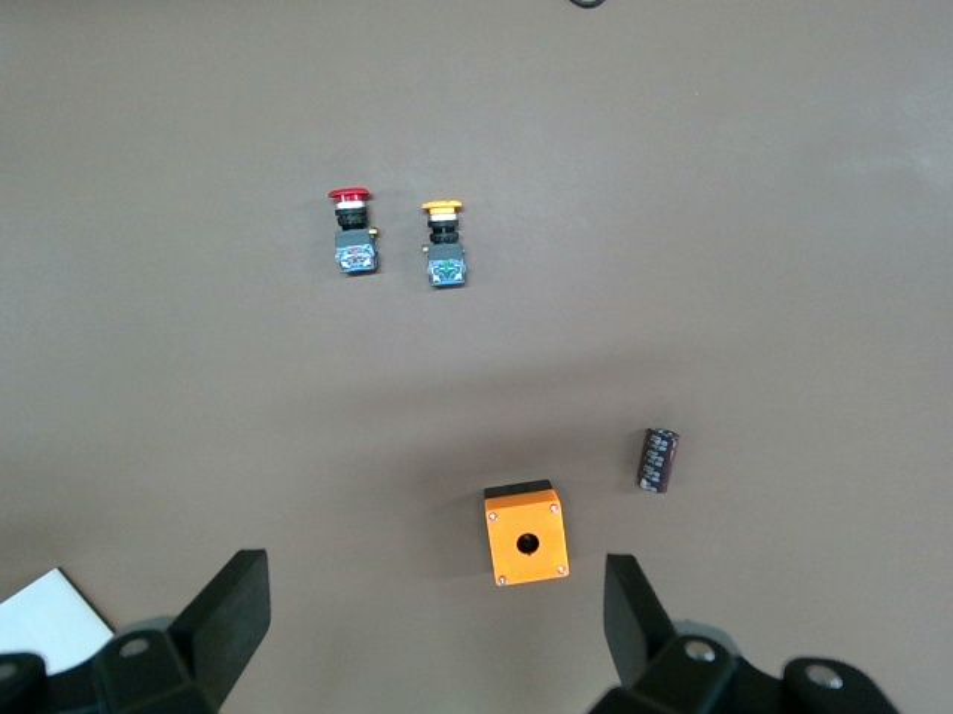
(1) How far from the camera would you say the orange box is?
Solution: ~55.2 cm
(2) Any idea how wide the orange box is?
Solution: ~7.3 cm
